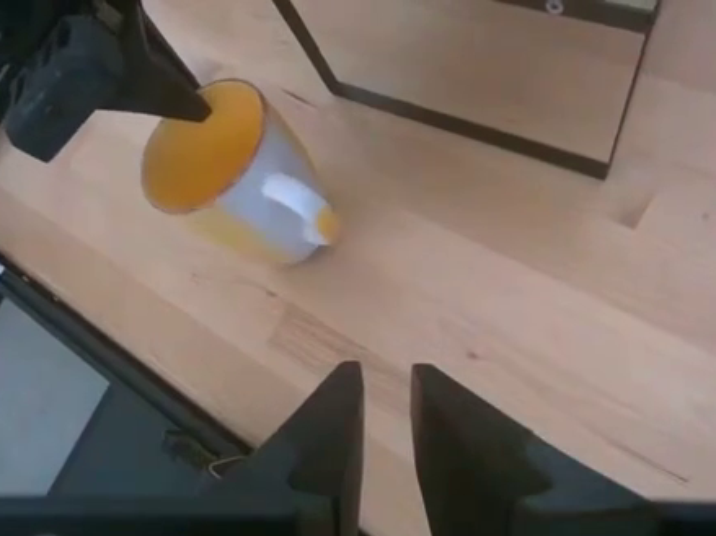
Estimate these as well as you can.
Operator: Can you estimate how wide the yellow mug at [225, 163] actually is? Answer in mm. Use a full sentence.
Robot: Side to side, the width of the yellow mug at [225, 163] is about 77 millimetres.
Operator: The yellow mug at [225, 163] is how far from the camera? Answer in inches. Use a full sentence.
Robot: From the lens, the yellow mug at [225, 163] is about 11.3 inches away.
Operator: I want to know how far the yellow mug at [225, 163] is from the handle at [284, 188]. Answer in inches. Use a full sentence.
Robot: A string stretched from the yellow mug at [225, 163] to the handle at [284, 188] would measure 1.3 inches.
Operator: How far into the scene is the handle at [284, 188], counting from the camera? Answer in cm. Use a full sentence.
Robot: The handle at [284, 188] is at a depth of 29.4 centimetres.
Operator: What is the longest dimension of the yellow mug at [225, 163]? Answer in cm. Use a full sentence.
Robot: Along its longest axis, the yellow mug at [225, 163] measures 11.1 centimetres.
